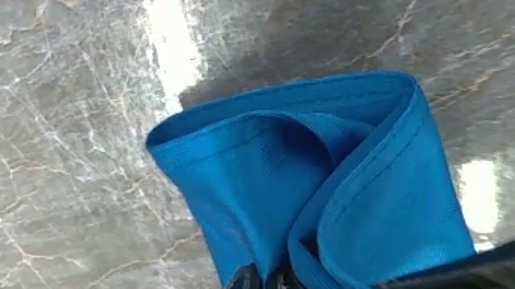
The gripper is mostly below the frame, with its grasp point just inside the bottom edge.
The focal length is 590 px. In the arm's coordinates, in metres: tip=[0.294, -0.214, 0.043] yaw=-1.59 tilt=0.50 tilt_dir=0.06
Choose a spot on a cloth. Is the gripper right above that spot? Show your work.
Cloth: at (319, 173)
Where the gripper would land: (264, 279)
Error right in the image ≈ 0.013 m
Error up in the image ≈ 0.026 m
Image right, in the arm's axes = (cos(yaw), sin(yaw)) = (cos(-1.59), sin(-1.59)) = (-0.019, -1.000)
Image up, in the arm's axes = (-sin(yaw), cos(yaw)) = (1.000, -0.019)
Move = error right * image right + error up * image up = 0.013 * (-0.019, -1.000) + 0.026 * (1.000, -0.019) = (0.026, -0.013) m
Goal = tip + move = (0.294, -0.214) + (0.026, -0.013) = (0.320, -0.227) m
Length of the move = sqrt(0.026^2 + (-0.013)^2) = 0.029 m
Lined up (within 0.02 m)? 0.029 >= 0.02, so no
